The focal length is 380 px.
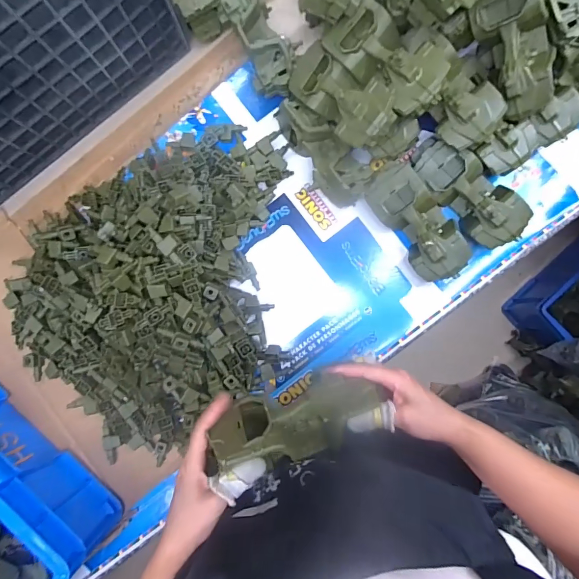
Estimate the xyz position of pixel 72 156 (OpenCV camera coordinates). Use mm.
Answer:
(-354, -217, 612)

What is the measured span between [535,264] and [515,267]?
0.194 feet

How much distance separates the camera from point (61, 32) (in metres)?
0.44

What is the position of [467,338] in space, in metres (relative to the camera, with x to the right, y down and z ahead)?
(0.659, 0.180, 1.387)

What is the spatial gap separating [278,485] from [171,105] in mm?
581

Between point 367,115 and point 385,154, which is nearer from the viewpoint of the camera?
point 367,115

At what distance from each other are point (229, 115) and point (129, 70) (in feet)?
0.51

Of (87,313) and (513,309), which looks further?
(513,309)

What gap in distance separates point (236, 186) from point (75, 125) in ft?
0.90

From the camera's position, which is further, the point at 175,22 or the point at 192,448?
the point at 175,22

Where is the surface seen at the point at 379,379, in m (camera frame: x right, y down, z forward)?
(0.093, 0.093, 0.387)

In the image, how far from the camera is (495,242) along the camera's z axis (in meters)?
0.54

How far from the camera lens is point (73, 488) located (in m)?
0.55

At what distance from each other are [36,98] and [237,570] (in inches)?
22.96

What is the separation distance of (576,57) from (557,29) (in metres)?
0.09

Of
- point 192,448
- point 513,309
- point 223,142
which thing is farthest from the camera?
point 513,309

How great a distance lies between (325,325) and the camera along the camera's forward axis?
1.952 feet

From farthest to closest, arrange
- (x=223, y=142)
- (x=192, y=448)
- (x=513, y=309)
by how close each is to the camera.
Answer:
(x=513, y=309)
(x=223, y=142)
(x=192, y=448)

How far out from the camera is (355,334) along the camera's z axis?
0.59 meters

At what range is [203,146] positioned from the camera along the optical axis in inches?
23.54

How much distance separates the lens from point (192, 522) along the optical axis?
0.34 m

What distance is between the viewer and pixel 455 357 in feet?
4.64

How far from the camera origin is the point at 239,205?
0.56m
